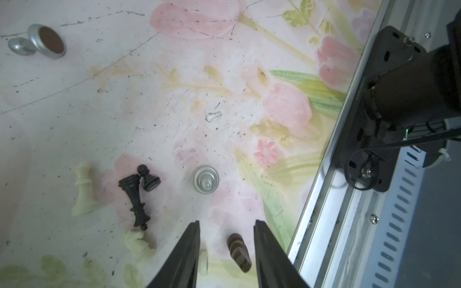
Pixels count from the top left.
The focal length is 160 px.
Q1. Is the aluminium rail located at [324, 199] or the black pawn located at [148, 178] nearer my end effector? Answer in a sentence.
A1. It's the black pawn that's closer.

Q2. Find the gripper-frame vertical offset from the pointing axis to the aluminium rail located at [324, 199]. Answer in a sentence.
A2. It's 5.2 cm down.

